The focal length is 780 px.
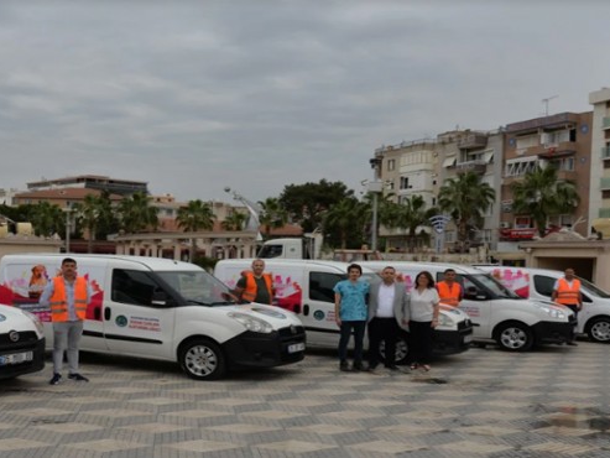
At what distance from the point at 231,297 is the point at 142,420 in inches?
149

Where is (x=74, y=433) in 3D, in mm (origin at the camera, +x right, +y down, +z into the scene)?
(-2142, 1906, 7180)

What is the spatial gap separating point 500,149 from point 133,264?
63.1 m

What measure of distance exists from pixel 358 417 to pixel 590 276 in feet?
91.6

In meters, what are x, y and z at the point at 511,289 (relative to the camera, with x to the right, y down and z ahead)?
(4.68, 1.36, 17.74)

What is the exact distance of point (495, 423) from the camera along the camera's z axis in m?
8.24

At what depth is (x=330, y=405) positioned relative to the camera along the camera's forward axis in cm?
903

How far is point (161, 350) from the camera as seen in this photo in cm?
1076

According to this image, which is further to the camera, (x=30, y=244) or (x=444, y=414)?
(x=30, y=244)

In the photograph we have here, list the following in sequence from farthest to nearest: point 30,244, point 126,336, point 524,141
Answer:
point 524,141, point 30,244, point 126,336

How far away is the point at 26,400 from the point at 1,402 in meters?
0.29

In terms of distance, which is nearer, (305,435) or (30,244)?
(305,435)

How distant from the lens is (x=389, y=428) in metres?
7.83

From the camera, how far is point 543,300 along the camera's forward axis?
653 inches

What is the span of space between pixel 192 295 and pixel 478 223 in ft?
202

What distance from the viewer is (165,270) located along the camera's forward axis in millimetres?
11255

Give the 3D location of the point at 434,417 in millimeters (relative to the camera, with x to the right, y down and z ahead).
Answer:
(1412, 2053, 8493)

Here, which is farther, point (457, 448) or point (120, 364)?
point (120, 364)

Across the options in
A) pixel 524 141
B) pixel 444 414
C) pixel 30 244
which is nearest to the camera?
pixel 444 414

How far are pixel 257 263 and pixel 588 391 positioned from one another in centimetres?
548

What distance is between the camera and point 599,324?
57.4 ft

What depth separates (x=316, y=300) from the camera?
13205 mm

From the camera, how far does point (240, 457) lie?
6554 millimetres
